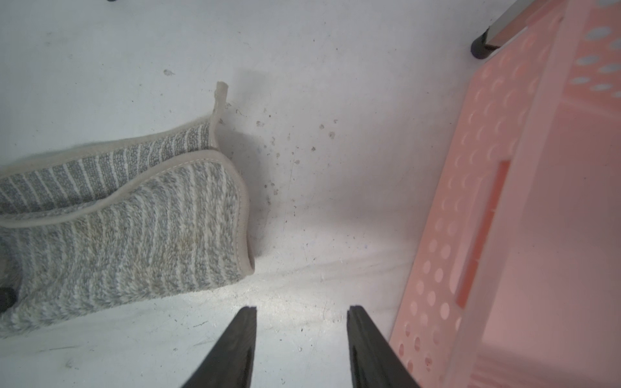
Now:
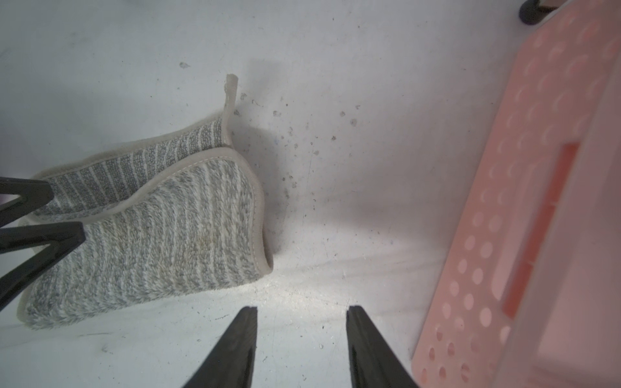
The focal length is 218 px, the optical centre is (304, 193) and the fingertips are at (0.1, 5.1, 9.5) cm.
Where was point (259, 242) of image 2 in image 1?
[243, 242]
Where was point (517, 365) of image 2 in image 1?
[466, 350]
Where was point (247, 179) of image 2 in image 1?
[233, 181]
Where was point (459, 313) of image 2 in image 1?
[424, 310]
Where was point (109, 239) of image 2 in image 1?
[81, 239]
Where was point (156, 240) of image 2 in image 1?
[134, 240]
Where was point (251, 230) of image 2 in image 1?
[235, 230]
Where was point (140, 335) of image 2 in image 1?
[111, 347]
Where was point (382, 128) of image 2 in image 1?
[358, 141]
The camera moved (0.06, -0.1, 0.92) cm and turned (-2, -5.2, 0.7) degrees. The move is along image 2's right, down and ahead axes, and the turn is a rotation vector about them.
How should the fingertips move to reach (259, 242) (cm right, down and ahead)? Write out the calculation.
Match in image 1: (243, 242)
Lens distortion: small
Without the rotation = (243, 242) rotated by (2, 5.2, -0.7) degrees = (265, 234)
Shift in y = 234 − 242 = -8 px, too small to triangulate
Depth ≈ 16.2 cm
Right of the camera ≈ -3.4 cm
Down from the camera ≈ 3.4 cm
From the fingertips = (right, down, depth) − fingertips = (-3.4, 3.4, 16.2) − (0.1, 5.1, 9.5) = (-3.5, -1.7, 6.7) cm
Between the fingers? no
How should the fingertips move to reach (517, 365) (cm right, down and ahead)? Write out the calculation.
Match in image 1: (466, 350)
Lens distortion: small
Without the rotation = (466, 350) rotated by (2, 5.2, -0.7) degrees = (496, 348)
Shift in x = 496 − 517 = -21 px
Pixels from centre = 496 − 304 = 192 px
Depth = (focal length × move right − pixels from centre × move ahead) / shift = (218 × 0.06 − 192 × 0.92) / (-21) = (13.08 − 176.64) / (-21) = -163.56 / (-21) = 7.8 cm
Right of the camera ≈ 7.7 cm
Down from the camera ≈ 5.8 cm
From the fingertips = (right, down, depth) − fingertips = (7.7, 5.8, 7.8) − (0.1, 5.1, 9.5) = (7.6, 0.7, -1.7) cm
Between the fingers? no
